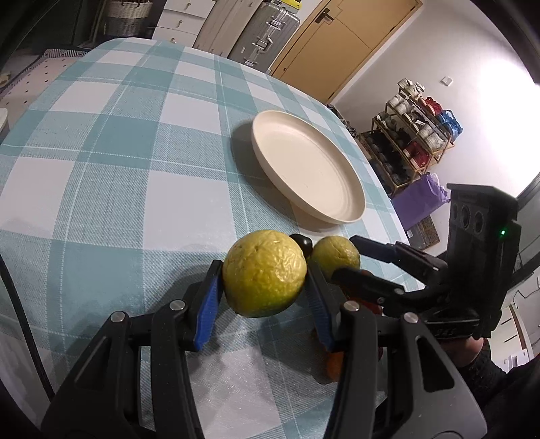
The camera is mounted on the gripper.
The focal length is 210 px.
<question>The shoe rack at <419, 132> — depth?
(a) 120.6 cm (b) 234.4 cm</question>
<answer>(a) 120.6 cm</answer>
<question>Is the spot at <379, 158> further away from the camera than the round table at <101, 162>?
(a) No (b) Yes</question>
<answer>(b) Yes</answer>
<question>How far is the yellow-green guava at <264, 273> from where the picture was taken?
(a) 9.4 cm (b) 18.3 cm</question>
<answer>(a) 9.4 cm</answer>
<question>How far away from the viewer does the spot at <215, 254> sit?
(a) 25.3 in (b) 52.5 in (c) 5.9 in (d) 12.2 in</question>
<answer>(c) 5.9 in</answer>
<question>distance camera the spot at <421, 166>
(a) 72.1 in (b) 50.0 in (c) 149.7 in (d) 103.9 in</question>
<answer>(b) 50.0 in</answer>
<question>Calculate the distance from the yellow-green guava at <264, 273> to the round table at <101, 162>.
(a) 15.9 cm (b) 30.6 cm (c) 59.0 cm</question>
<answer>(a) 15.9 cm</answer>
